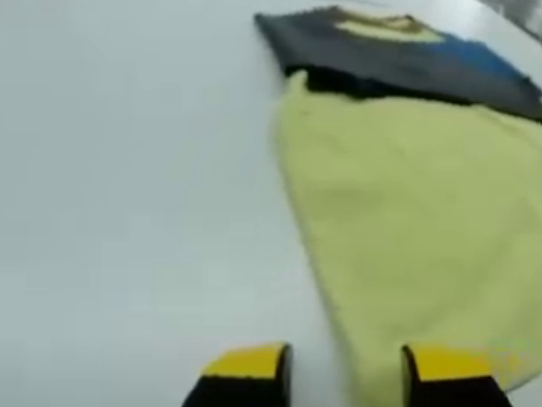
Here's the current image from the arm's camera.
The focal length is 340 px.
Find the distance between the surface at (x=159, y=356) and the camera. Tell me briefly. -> 12.0 centimetres, roughly.
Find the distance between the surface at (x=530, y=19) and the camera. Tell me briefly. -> 234.5 centimetres, roughly.
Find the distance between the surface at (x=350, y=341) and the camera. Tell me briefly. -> 12.4 centimetres, roughly.
